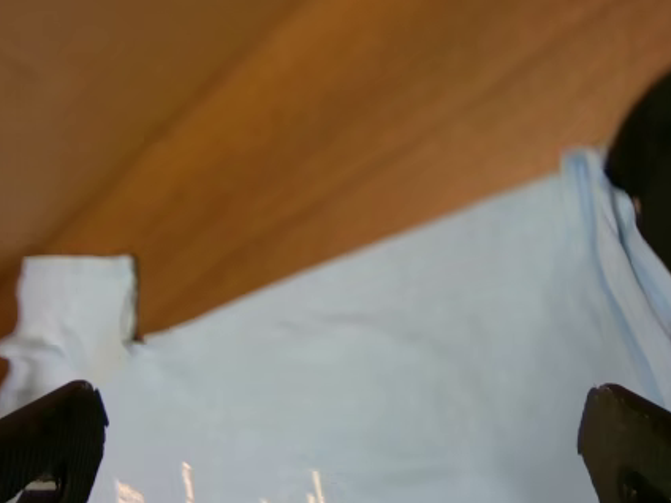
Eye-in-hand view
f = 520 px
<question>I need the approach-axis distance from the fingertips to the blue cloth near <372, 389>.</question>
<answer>7 in.</answer>
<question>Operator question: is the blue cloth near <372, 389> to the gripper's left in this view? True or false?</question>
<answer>False.</answer>
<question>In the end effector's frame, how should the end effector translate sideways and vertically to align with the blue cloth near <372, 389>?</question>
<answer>1 in right, then 6 in down.</answer>
